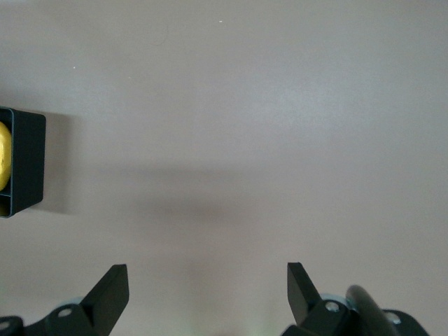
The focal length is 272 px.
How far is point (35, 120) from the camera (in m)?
0.62
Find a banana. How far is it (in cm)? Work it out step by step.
Pixel: (3, 158)
Edges: (5, 126), (5, 185)
Apparent size = 185 − 126 = 59 px
Actual size ≈ 13.1 cm
Distance from the camera = focal length × actual size ÷ apparent size = 272 × 13.1 ÷ 59 = 60.4 cm
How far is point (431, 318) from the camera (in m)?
0.63
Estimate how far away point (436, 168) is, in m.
0.58
